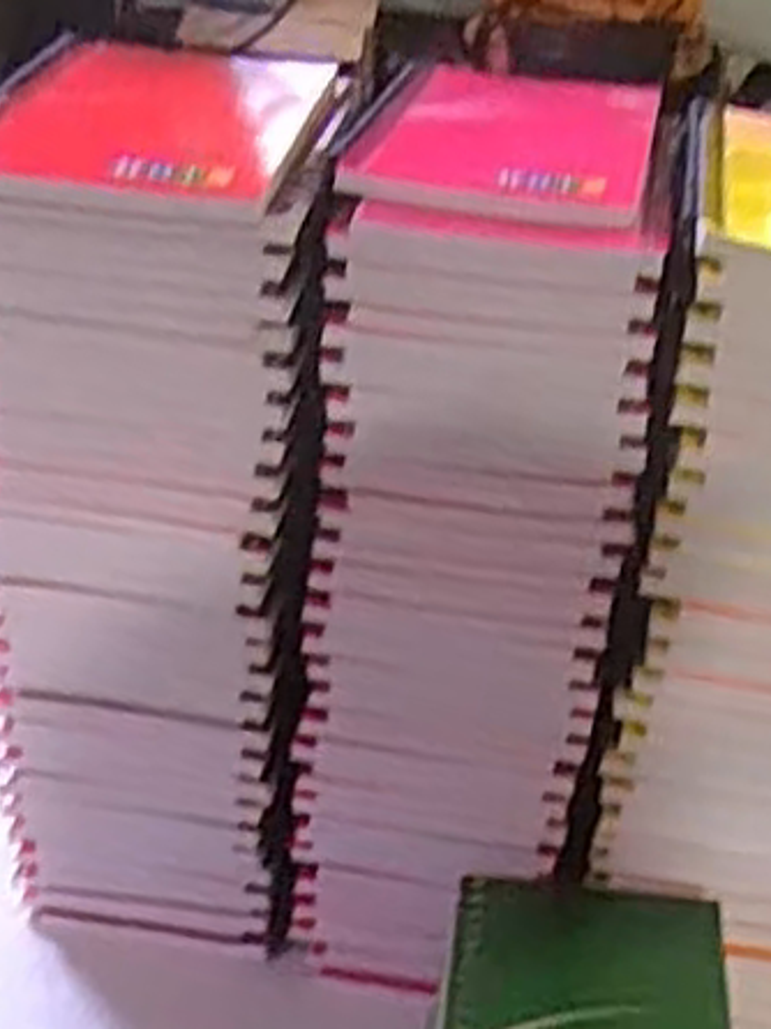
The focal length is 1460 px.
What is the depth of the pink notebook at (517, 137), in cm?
42.5
